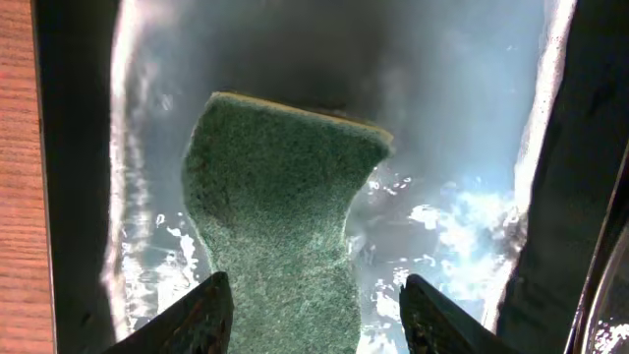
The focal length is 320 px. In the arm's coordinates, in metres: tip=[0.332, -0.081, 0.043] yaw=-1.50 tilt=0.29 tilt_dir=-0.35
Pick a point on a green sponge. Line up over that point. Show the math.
Green sponge: at (275, 216)
Going straight down, the gripper lands at: (304, 242)
Offset right in the picture ≈ -0.012 m
Offset up in the picture ≈ 0.012 m
Picture right, in the arm's axes = (cos(yaw), sin(yaw)) = (cos(-1.50), sin(-1.50)) = (0.071, -0.997)
Picture up, in the arm's axes = (-sin(yaw), cos(yaw)) = (0.997, 0.071)
Move = offset right × picture right + offset up × picture up = -0.012 × (0.071, -0.997) + 0.012 × (0.997, 0.071) = (0.011, 0.013) m
New position = tip + move = (0.332, -0.081) + (0.011, 0.013) = (0.343, -0.068) m
Length of the move = √(0.011² + 0.013²) = 0.017 m
Already lined up (within 0.02 m)? 0.017 < 0.02, so yes
